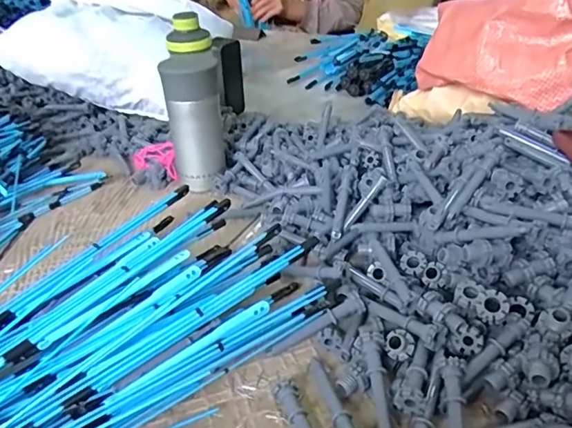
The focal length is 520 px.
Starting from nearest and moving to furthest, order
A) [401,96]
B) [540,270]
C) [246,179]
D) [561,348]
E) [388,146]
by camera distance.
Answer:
[561,348], [540,270], [388,146], [246,179], [401,96]

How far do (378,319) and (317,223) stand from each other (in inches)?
5.79

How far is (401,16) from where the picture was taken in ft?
4.918

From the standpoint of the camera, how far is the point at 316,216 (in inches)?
22.93

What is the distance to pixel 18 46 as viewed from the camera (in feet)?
3.295

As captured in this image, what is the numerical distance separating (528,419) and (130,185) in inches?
22.36

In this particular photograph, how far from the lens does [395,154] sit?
60.9cm

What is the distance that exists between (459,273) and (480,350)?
8.3 cm

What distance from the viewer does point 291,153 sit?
0.724 meters

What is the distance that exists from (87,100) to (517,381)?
84.1 centimetres

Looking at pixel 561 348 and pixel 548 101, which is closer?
pixel 561 348

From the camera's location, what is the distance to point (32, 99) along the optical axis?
1011 mm

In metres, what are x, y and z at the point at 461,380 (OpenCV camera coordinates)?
(0.131, 0.124, 0.385)

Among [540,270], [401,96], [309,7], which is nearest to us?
[540,270]

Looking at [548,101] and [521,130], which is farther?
[548,101]

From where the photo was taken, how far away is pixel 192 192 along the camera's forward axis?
703 millimetres

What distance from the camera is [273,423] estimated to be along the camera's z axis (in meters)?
0.392

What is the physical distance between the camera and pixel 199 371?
0.416 metres

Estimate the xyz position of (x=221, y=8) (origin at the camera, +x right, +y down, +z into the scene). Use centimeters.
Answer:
(-22.8, -72.5, 181.8)

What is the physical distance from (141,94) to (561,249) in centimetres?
71.3

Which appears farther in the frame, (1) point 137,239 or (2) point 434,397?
(1) point 137,239

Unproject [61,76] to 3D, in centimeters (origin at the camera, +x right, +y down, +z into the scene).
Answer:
(-39.9, -24.6, 91.9)

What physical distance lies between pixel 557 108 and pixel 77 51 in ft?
2.482
